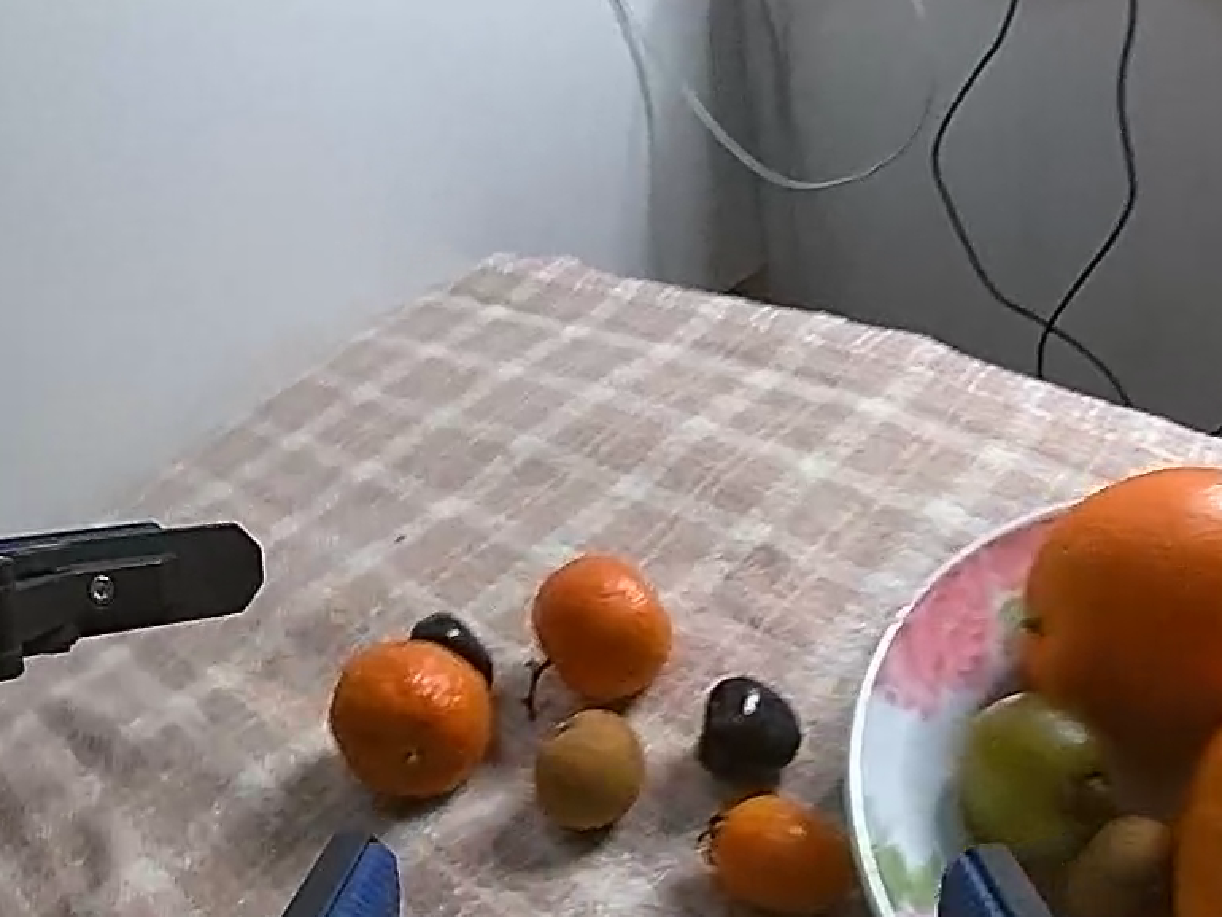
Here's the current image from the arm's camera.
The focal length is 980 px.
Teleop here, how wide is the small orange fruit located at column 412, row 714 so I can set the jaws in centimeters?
4.0
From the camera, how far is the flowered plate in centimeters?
21.5
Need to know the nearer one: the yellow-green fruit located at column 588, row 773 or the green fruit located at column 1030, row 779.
green fruit
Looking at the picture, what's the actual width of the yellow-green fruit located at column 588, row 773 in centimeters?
2.5
